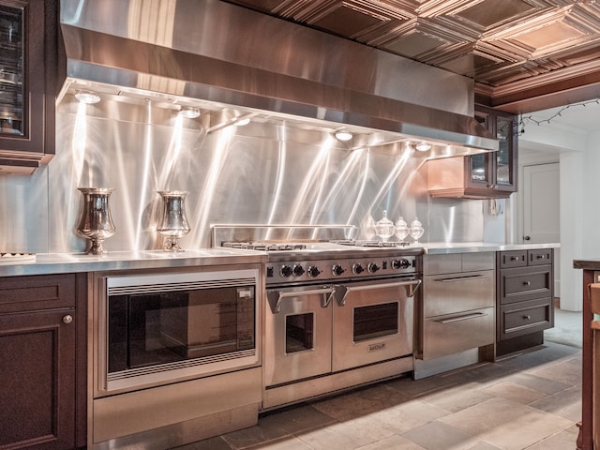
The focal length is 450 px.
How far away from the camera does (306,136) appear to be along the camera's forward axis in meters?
3.32

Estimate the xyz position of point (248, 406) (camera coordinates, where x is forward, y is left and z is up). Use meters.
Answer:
(2.39, 0.27, -0.97)

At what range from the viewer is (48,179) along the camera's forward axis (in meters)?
2.40

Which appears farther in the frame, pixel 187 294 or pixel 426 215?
pixel 426 215

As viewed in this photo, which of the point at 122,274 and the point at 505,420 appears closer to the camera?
the point at 122,274

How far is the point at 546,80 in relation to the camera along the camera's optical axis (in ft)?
12.1

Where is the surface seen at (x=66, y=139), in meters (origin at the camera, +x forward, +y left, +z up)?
(2.45, 1.27, 0.47)

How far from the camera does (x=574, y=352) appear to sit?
386cm

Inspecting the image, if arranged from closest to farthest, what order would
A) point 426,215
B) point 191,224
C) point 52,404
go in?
point 52,404 < point 191,224 < point 426,215

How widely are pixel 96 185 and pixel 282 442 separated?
5.58 feet

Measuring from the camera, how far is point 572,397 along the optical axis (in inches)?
111

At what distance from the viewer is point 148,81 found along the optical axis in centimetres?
204

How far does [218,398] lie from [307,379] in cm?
58

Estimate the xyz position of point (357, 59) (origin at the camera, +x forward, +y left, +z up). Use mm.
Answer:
(3209, -412, 1181)

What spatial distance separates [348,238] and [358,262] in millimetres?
807

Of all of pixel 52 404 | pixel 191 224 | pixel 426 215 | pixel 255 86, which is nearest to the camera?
pixel 52 404

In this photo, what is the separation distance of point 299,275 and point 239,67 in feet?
3.87

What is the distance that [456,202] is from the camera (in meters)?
4.30

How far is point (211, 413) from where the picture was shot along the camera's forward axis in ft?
7.30

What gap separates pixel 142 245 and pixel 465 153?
8.63ft

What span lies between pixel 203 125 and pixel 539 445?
2.55m

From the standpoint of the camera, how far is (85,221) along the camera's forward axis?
93.3 inches
